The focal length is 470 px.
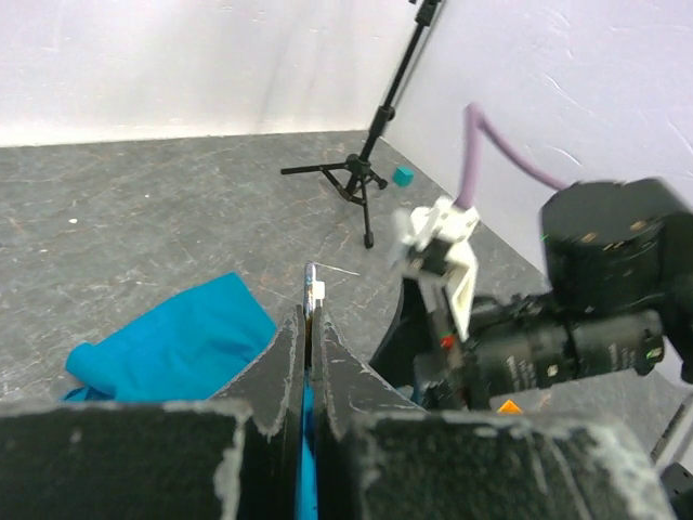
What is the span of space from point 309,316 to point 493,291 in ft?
2.00

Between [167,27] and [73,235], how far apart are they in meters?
0.31

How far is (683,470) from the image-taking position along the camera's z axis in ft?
1.83

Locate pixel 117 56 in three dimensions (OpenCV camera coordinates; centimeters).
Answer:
(-29.6, -26.2, 58.2)

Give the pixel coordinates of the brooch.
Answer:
[313, 287]

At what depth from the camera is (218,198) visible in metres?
0.62

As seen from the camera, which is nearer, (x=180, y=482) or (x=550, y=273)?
(x=180, y=482)

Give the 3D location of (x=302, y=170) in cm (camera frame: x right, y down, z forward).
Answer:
(-6.8, -13.6, 71.3)

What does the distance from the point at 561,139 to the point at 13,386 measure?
0.80 m

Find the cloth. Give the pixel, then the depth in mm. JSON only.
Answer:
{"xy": [175, 347], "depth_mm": 405}

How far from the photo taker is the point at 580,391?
60.7 cm

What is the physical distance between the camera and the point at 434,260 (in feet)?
0.83

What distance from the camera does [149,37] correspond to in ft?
1.94

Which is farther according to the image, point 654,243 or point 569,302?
point 569,302

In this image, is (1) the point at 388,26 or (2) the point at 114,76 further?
(1) the point at 388,26

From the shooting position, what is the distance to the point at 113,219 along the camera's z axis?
0.52 m

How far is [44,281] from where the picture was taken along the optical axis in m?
0.42

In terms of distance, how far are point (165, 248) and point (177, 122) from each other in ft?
0.90

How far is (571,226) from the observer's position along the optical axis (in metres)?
0.25
